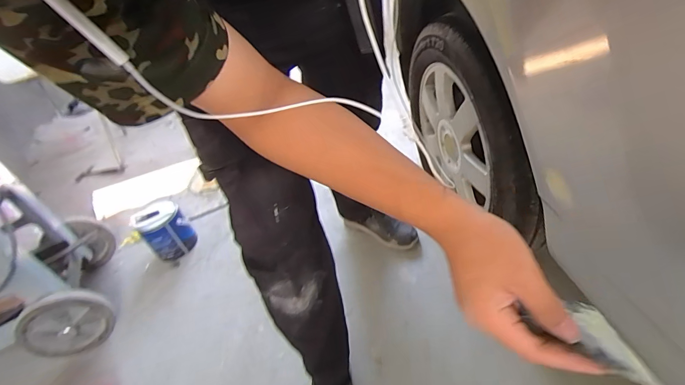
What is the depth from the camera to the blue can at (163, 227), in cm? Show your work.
Opposite edges: (147, 206), (181, 256)
Physical size across the line of sight ≈ 21.1 cm
Size in pixels = √((181 − 147)² + (256 − 206)²) = 60 px
Focal length ≈ 360 px
Distance from the camera = focal length × physical size ÷ size in pixels = 360 × 21.1 ÷ 60 = 126.6 cm
